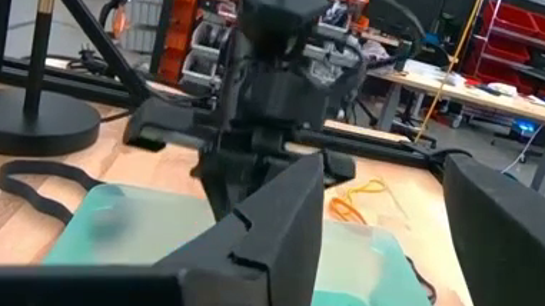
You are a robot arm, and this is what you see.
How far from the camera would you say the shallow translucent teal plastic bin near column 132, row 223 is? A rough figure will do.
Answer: Looks like 372 millimeters.
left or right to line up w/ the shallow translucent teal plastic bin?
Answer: Left, I think.
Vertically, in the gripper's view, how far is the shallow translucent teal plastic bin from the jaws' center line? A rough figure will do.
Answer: A correction of 173 millimeters down.
